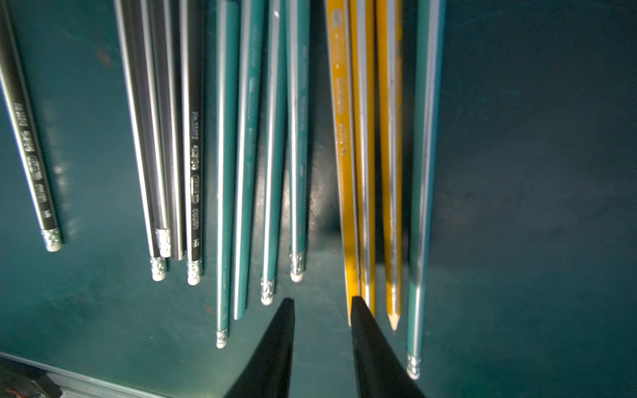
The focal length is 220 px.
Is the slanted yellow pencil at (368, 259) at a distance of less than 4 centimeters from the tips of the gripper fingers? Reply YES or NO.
YES
